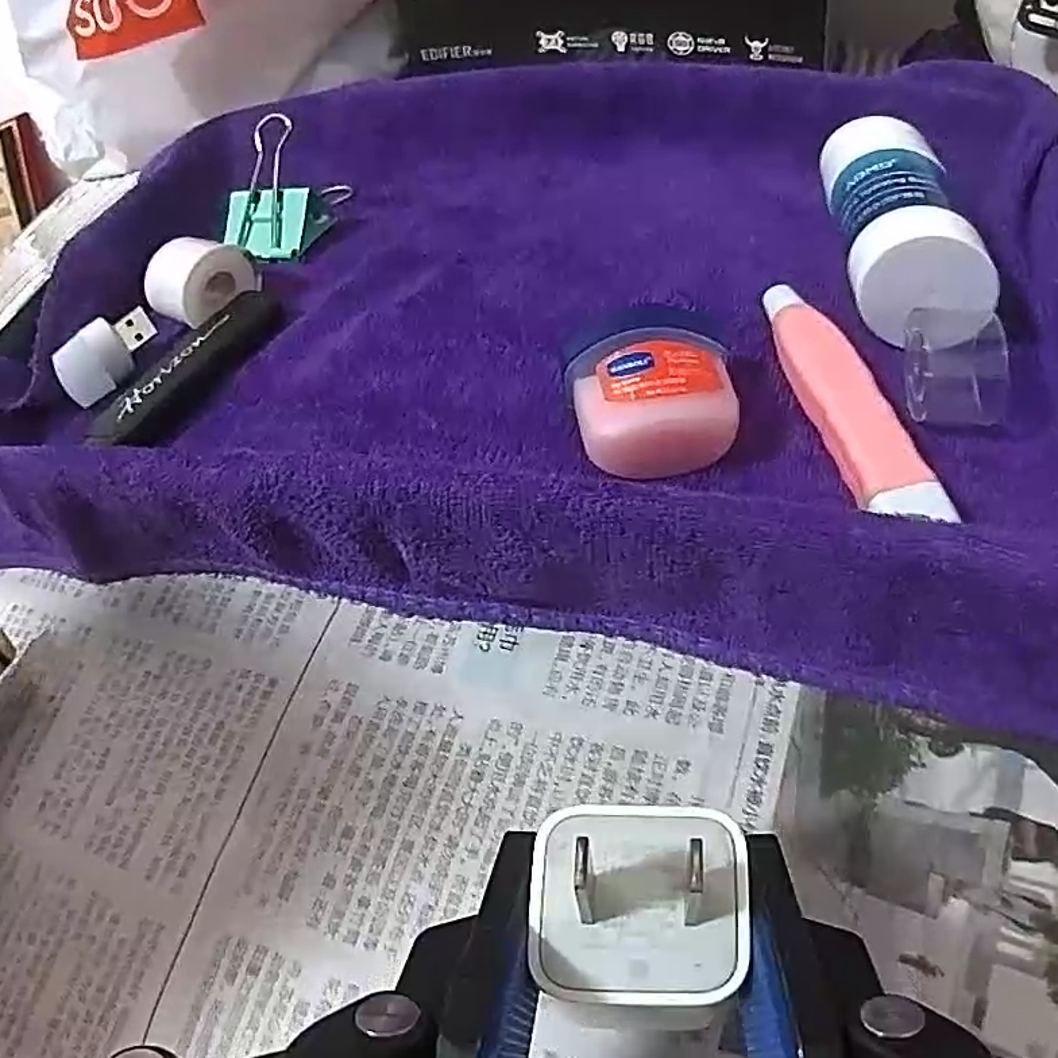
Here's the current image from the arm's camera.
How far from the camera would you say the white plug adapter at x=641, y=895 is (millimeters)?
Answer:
101 millimeters
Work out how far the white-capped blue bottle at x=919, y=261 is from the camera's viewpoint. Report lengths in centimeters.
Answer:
17.1 centimeters
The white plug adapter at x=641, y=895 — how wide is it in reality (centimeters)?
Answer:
2.8 centimeters
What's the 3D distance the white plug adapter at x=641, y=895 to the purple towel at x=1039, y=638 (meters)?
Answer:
0.077 meters
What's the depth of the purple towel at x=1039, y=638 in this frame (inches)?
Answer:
4.9 inches
